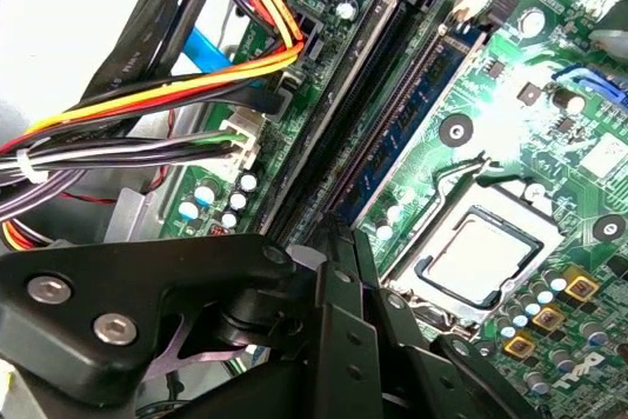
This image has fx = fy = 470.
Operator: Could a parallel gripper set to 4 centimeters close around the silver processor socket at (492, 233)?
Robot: no
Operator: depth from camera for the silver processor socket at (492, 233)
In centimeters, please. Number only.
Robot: 18.1
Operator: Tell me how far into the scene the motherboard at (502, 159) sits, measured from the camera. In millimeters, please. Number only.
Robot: 170
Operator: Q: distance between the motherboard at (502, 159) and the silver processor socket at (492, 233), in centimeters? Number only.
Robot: 2.8
